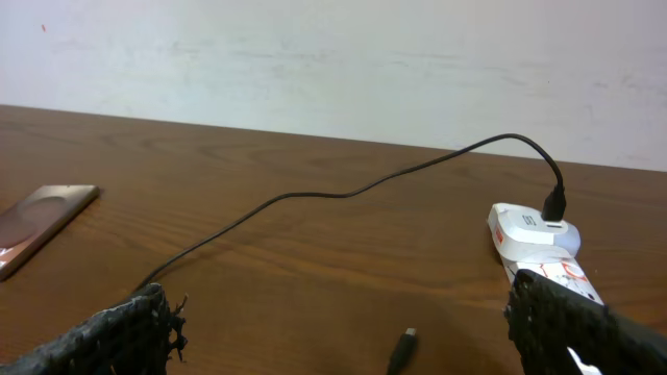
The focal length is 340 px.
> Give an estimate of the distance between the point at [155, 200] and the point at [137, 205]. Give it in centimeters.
2.2 centimeters
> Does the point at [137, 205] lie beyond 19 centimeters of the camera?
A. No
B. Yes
B. Yes
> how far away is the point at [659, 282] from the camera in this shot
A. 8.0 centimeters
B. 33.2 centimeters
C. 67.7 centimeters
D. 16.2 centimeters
B. 33.2 centimeters
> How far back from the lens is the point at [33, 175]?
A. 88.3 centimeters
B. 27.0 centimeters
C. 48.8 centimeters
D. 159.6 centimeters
C. 48.8 centimeters
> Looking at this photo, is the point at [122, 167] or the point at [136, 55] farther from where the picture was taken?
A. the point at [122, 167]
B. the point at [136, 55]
B. the point at [136, 55]
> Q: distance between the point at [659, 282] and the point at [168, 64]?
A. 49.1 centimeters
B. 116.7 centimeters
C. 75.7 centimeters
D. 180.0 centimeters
C. 75.7 centimeters
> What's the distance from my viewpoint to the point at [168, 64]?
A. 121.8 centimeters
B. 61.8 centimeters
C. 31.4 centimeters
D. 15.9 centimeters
B. 61.8 centimeters
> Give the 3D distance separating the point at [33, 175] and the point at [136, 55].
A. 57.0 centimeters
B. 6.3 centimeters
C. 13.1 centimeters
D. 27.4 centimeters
D. 27.4 centimeters
